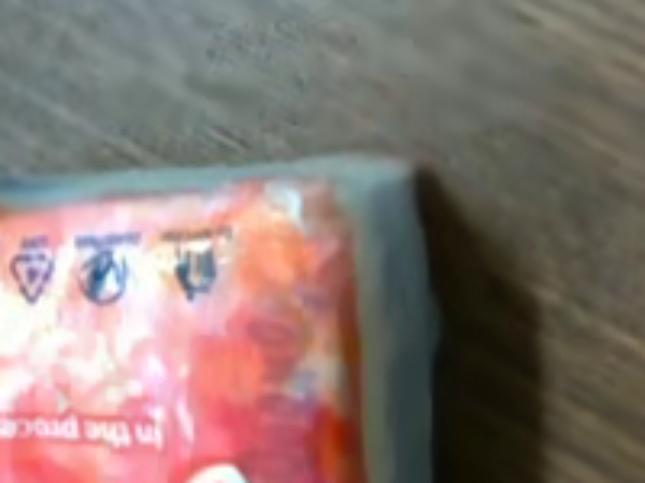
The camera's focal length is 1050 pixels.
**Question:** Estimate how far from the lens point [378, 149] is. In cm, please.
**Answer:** 10.7 cm

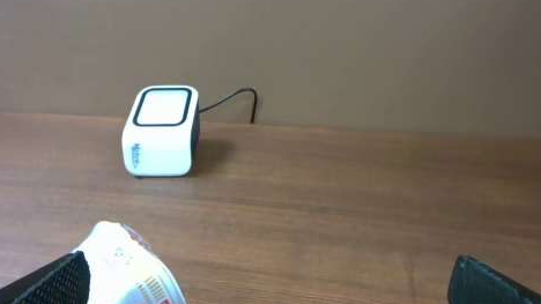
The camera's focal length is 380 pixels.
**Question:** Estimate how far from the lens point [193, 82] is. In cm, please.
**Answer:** 63.0 cm

